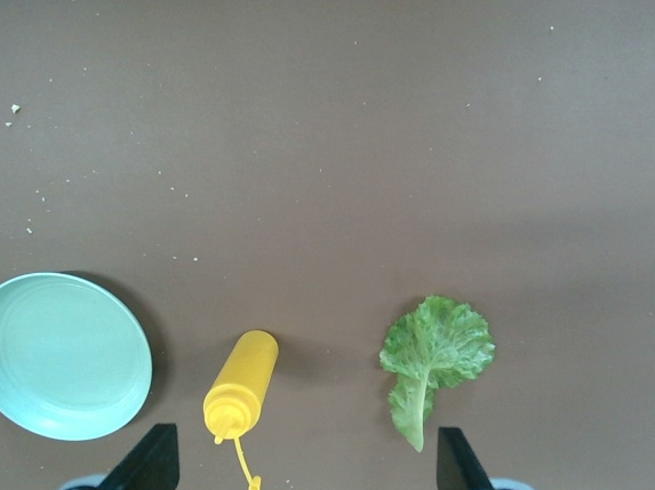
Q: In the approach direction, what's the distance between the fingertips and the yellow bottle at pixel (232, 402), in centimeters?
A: 18.2 centimeters forward.
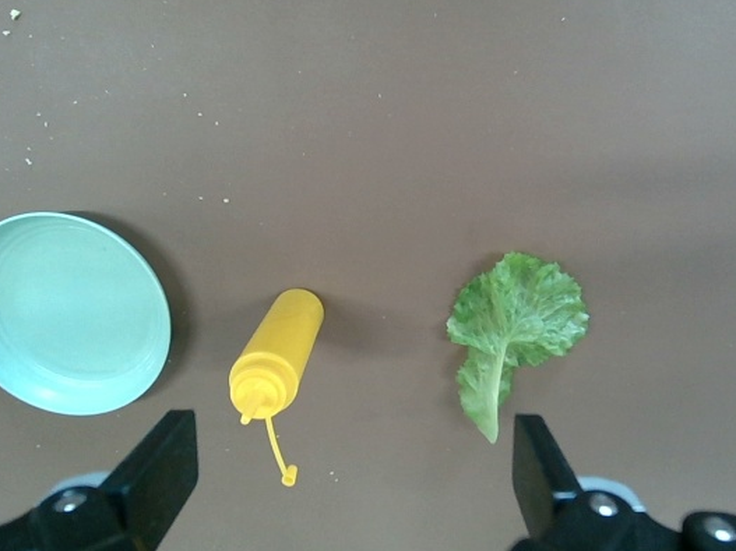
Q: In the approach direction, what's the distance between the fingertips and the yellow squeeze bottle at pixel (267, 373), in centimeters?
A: 18.7 centimeters forward.
